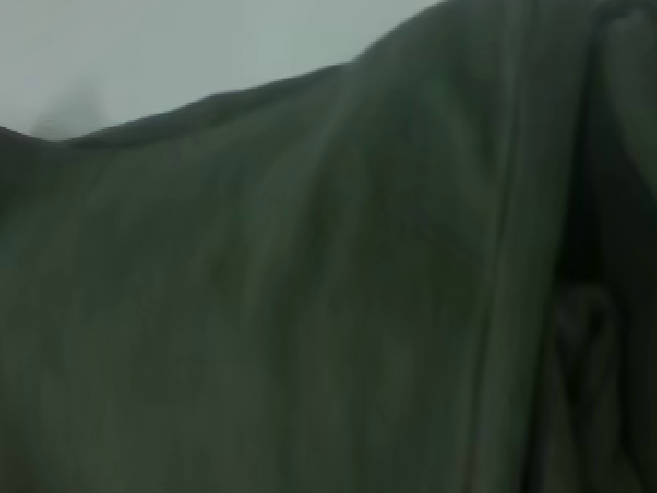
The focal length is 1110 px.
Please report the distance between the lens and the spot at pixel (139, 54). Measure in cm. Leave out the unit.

36.9

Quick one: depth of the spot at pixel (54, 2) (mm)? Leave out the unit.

410

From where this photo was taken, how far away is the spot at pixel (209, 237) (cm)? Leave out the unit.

27.3

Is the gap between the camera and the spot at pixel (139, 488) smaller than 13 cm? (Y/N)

N

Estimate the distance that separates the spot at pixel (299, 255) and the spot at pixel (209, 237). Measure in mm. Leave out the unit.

41

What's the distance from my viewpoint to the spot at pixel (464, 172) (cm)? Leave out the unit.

22.7

